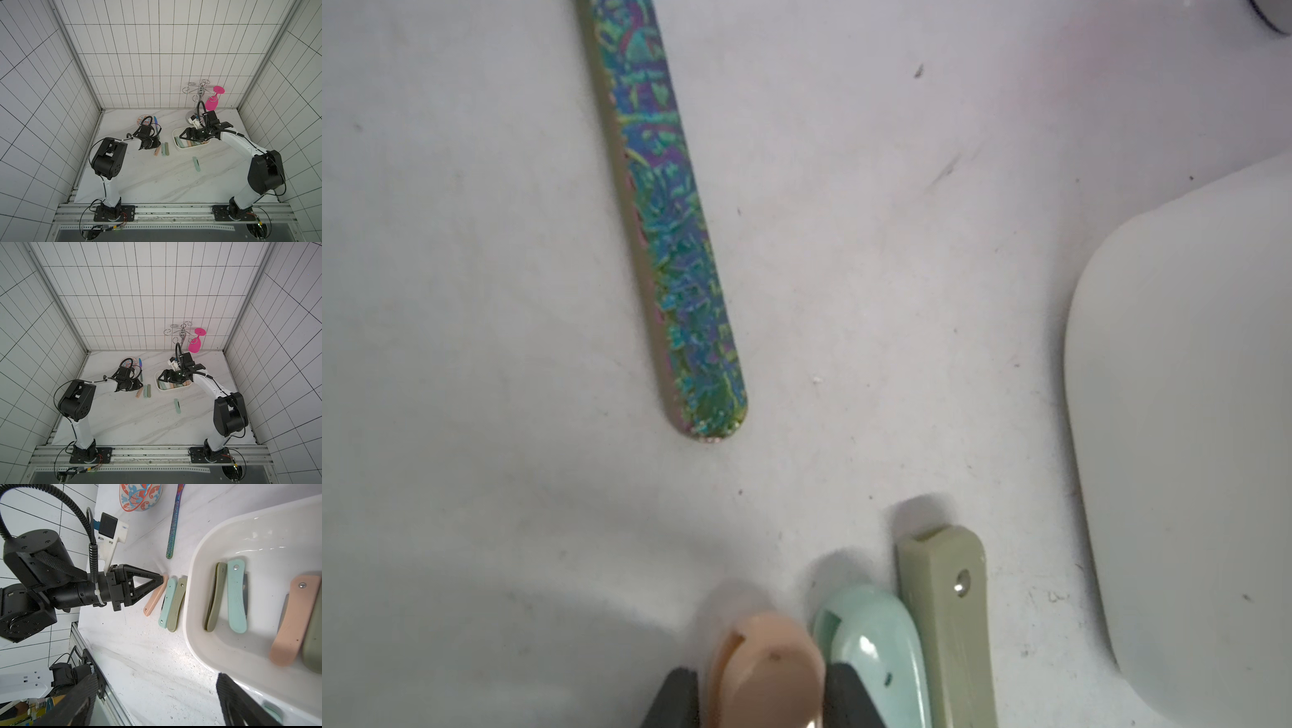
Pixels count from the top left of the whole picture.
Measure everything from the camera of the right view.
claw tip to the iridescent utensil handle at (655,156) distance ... 8cm
